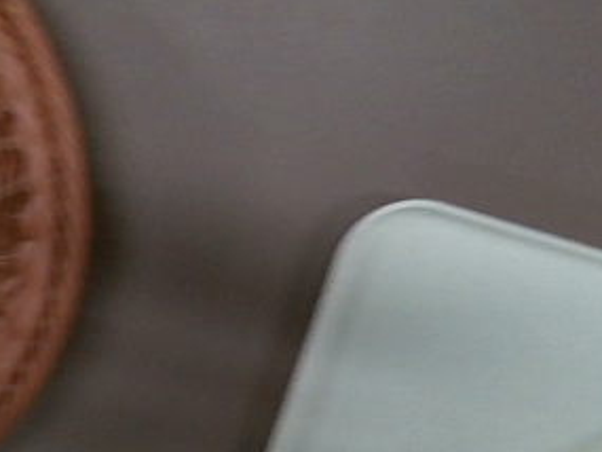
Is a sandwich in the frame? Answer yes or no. No.
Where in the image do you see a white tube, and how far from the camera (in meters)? Not in frame.
